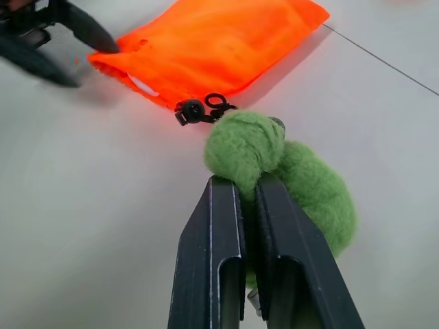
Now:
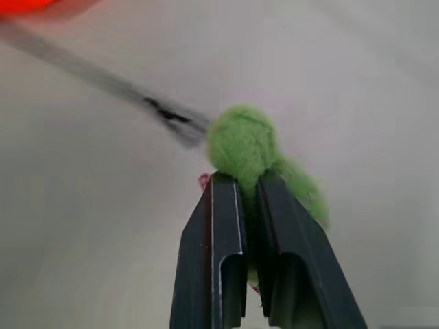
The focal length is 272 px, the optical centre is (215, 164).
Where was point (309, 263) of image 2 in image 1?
on the gripper
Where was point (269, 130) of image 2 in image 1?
moved
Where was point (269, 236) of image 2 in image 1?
on the gripper
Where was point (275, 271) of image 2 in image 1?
on the gripper
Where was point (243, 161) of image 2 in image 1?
moved
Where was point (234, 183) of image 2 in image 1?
on the gripper
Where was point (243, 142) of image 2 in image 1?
moved
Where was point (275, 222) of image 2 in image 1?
on the gripper
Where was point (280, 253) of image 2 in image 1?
on the gripper
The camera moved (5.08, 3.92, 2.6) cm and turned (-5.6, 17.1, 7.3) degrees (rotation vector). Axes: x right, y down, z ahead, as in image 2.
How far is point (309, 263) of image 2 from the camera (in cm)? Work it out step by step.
Match in image 1: it moves with the camera, so can't triangulate
Estimated depth ≈ 5.8 cm
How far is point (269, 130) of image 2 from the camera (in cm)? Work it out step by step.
Match in image 1: it moved, so can't triangulate
Estimated depth ≈ 8.9 cm
